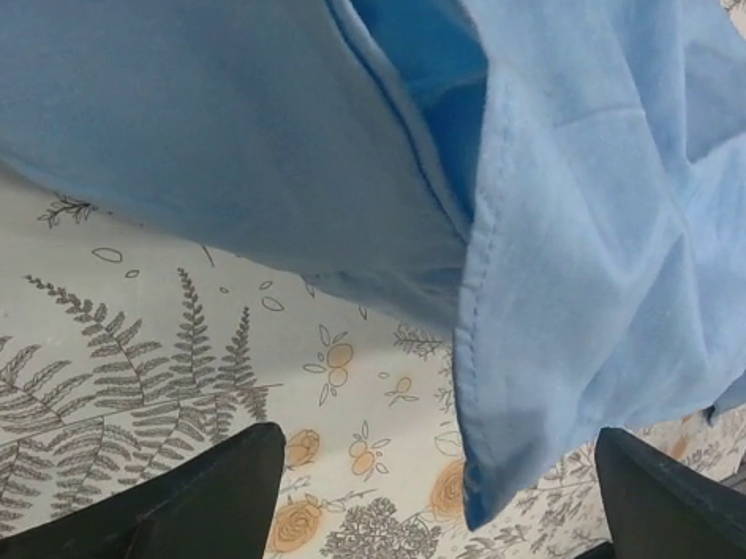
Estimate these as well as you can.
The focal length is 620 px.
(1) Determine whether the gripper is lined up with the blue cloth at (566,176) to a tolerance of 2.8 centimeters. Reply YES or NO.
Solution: NO
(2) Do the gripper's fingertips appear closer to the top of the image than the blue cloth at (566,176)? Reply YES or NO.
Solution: NO
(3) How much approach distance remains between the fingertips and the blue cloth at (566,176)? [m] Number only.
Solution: 0.033
